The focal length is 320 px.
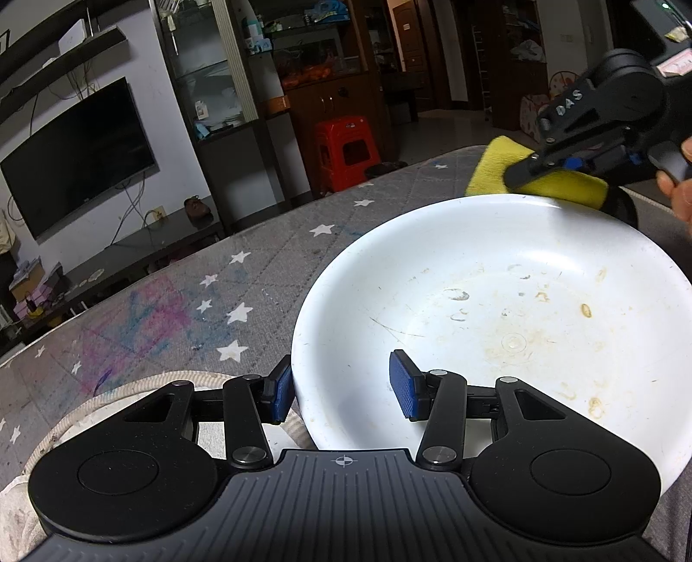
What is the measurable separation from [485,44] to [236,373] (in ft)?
12.467

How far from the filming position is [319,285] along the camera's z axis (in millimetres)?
167

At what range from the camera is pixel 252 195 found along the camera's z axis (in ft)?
6.198

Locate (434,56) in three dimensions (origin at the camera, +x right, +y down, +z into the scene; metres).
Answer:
(1.335, -3.397, 3.791)

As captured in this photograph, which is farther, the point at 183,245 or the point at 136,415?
the point at 183,245

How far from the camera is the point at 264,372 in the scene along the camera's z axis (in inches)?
7.09

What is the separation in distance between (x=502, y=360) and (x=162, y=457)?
136 mm

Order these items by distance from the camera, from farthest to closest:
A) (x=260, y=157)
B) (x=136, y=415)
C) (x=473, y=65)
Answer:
1. (x=473, y=65)
2. (x=260, y=157)
3. (x=136, y=415)

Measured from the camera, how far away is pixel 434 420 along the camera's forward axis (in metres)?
0.070

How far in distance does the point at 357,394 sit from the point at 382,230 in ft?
0.372

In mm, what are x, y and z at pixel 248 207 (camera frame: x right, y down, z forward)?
(-597, -480, 1909)

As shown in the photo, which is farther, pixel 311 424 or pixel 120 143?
pixel 120 143

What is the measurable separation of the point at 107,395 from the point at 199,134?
1.513 meters

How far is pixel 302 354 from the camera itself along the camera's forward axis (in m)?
0.123

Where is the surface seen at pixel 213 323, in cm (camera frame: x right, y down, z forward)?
(-9.8, 2.9, 22.7)

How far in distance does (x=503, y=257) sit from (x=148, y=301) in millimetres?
309

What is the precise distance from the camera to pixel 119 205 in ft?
5.175

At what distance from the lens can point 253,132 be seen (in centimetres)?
171.0

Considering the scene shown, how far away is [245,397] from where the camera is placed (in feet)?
0.270

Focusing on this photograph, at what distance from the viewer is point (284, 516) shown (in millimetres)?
47

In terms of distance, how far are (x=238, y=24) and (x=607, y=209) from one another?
1.891 meters

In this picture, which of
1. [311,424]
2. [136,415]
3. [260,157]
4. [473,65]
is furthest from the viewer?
[473,65]

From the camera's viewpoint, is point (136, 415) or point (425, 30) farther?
point (425, 30)
